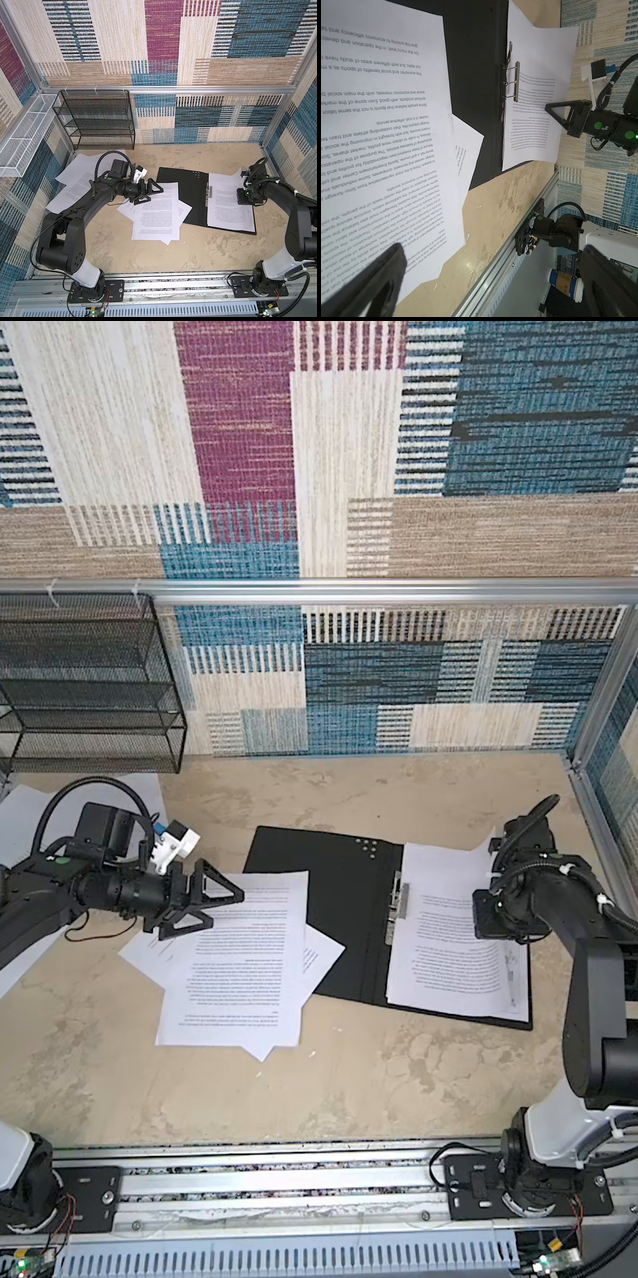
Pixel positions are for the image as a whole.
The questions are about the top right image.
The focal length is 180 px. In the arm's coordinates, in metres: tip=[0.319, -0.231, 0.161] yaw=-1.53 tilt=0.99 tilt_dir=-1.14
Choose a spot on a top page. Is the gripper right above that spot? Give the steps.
Top page: pixel (348, 110)
Where the gripper would land: (375, 195)
Gap right in the image ≈ -0.015 m
Gap up in the image ≈ 0.077 m
Image right, in the arm's axes = (cos(yaw), sin(yaw)) = (cos(-1.53), sin(-1.53)) = (0.041, -0.999)
Image up, in the arm's axes = (-sin(yaw), cos(yaw)) = (0.999, 0.041)
Move = gap right * image right + gap up * image up = -0.015 * (0.041, -0.999) + 0.077 * (0.999, 0.041) = (0.076, 0.018) m
Target = tip + move = (0.319, -0.231) + (0.076, 0.018) = (0.395, -0.213) m
Length of the move = sqrt(0.076^2 + 0.018^2) = 0.078 m
Lined up (within 0.02 m)? 0.078 >= 0.02, so no
